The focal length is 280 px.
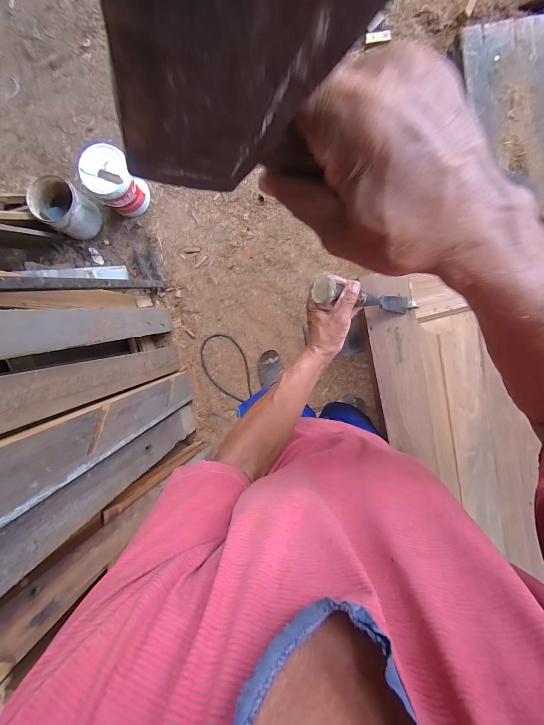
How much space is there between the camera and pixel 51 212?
1.14 m

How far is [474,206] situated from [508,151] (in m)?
0.69

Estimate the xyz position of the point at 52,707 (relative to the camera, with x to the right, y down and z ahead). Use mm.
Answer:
(-111, 174, 143)

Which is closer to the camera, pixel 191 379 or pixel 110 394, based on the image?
pixel 110 394

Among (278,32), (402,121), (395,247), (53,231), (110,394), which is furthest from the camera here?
(53,231)

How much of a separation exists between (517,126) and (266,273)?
2.884 ft

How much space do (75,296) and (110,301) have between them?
0.17 metres

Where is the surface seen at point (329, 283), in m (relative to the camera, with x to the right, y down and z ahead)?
(0.087, -0.120, 0.432)

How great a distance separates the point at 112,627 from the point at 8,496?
0.49 m

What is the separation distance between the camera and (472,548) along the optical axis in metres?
0.20

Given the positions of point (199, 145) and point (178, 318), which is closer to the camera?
point (199, 145)

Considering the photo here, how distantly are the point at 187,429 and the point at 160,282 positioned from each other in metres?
0.65

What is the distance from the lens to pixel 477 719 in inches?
5.13

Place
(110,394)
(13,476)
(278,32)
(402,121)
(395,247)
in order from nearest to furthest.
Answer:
(278,32) → (402,121) → (395,247) → (13,476) → (110,394)

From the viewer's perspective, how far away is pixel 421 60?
0.389 feet

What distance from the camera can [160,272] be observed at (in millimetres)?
1250

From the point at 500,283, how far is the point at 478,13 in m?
1.77

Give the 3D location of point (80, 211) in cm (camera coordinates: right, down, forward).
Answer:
(-74.4, -58.7, 110.5)

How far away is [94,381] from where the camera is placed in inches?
30.94

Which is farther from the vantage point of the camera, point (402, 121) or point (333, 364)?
point (333, 364)

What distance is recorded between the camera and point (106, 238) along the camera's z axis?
4.056 feet

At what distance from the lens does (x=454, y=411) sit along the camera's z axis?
0.64m

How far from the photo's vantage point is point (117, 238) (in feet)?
4.06
